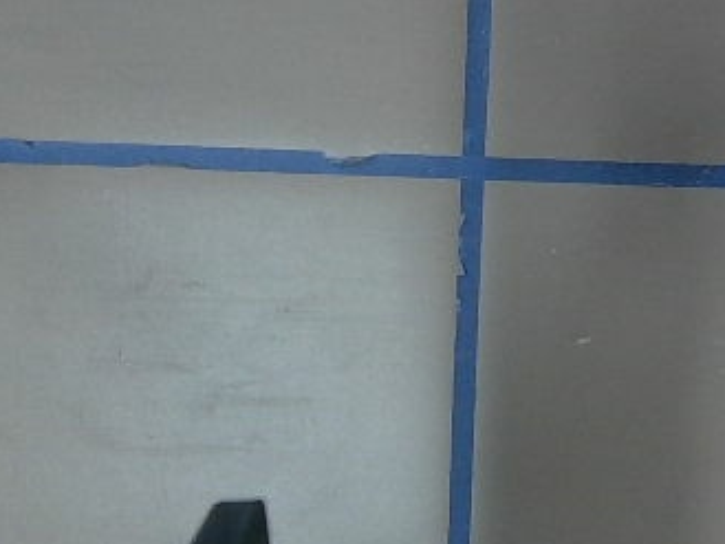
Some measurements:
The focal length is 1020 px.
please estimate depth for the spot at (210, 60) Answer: About 17.9 inches.
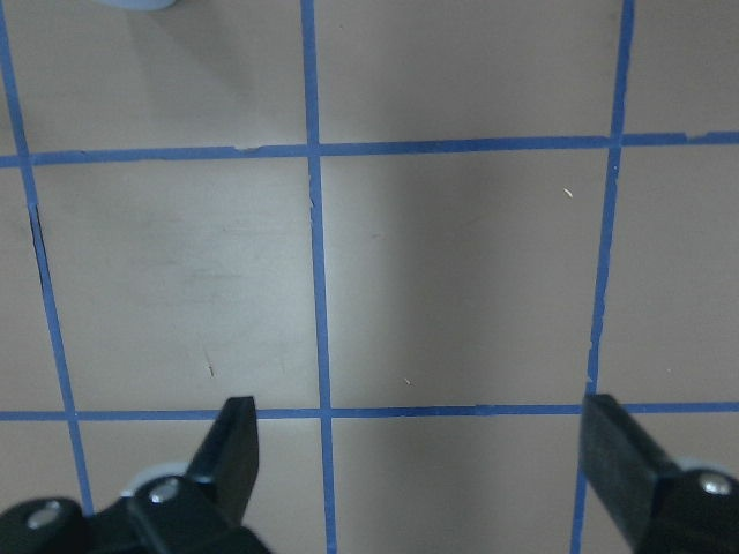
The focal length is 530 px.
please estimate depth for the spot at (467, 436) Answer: About 19.2 inches.
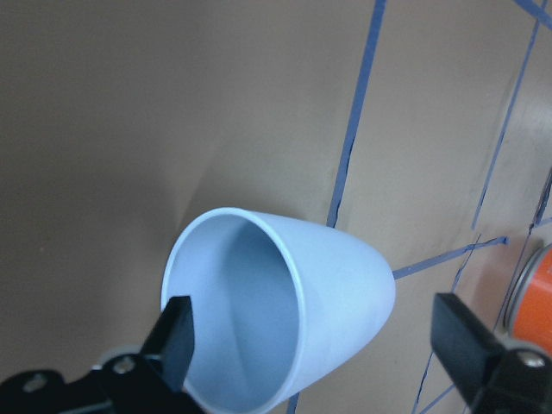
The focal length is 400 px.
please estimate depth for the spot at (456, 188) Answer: About 14.4 inches.
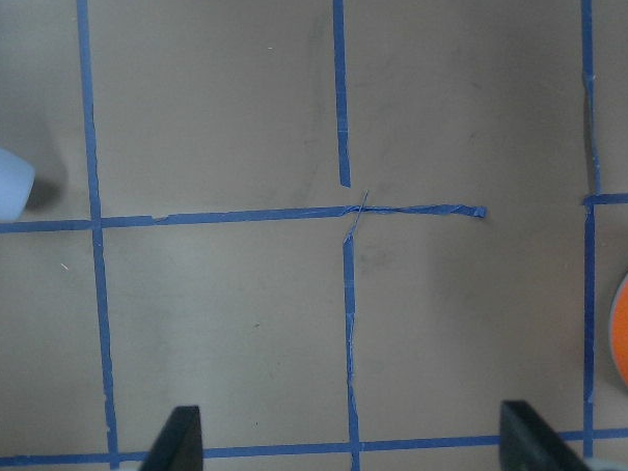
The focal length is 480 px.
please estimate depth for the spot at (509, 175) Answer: About 18.5 inches.
